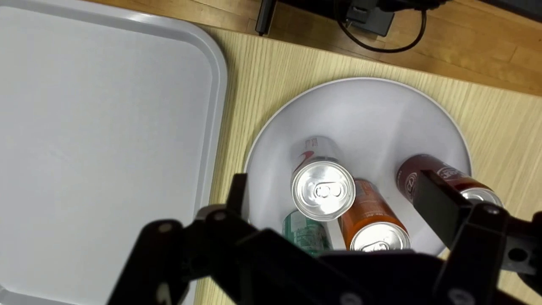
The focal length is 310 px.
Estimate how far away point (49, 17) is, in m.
0.338
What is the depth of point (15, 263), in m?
0.420
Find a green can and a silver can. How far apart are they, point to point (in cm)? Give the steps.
Green can: pixel (303, 231), depth: about 32.8 cm
Silver can: pixel (322, 180), depth: about 26.7 cm
Difference across the image: about 6.1 cm
Depth difference = 32.8 - 26.7 = 6.1 cm
Distance = sqrt(difference across the image^2 + depth difference^2) = sqrt(6.1^2 + 6.1^2) = 8.6 cm
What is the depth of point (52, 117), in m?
0.366
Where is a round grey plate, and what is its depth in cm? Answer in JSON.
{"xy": [386, 124], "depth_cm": 35.3}
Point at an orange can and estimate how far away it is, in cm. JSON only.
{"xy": [373, 230], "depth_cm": 27.7}
